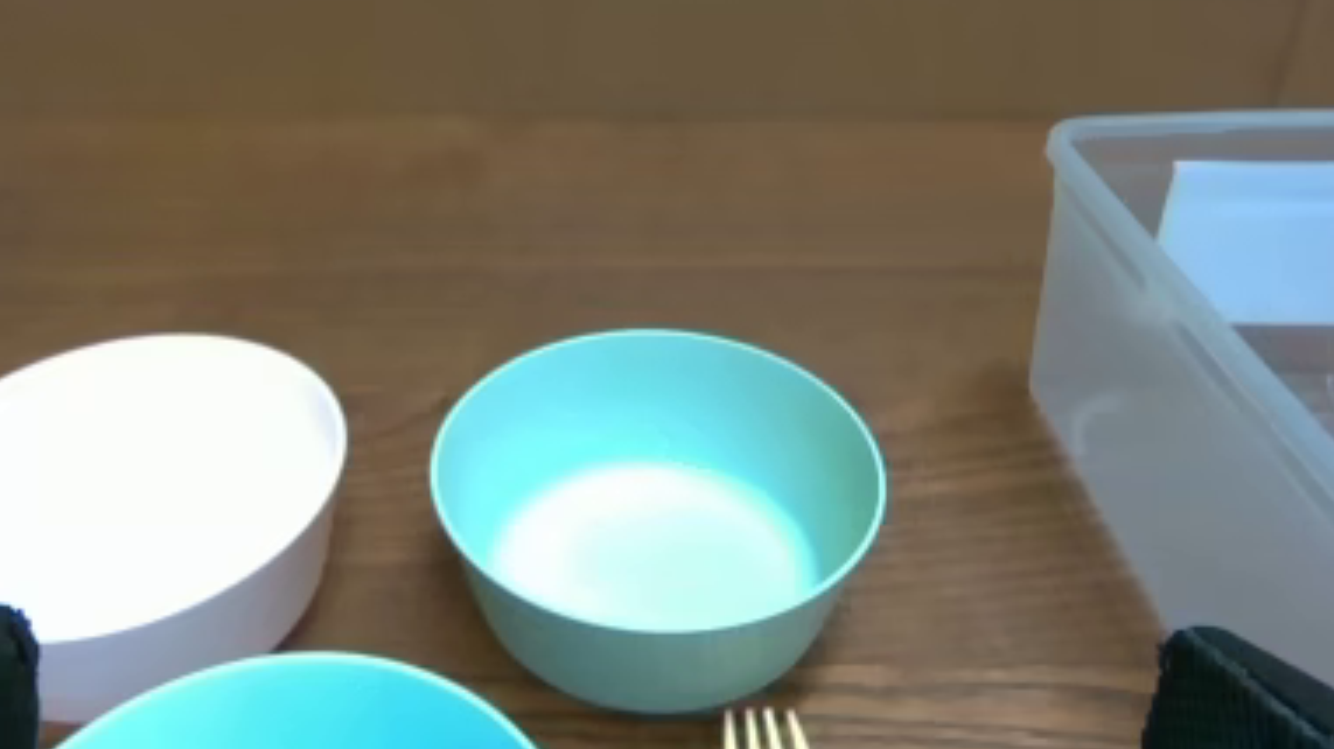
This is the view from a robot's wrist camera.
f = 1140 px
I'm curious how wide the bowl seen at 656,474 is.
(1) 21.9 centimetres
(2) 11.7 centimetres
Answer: 2
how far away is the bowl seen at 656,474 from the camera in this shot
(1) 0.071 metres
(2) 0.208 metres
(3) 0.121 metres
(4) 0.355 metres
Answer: 4
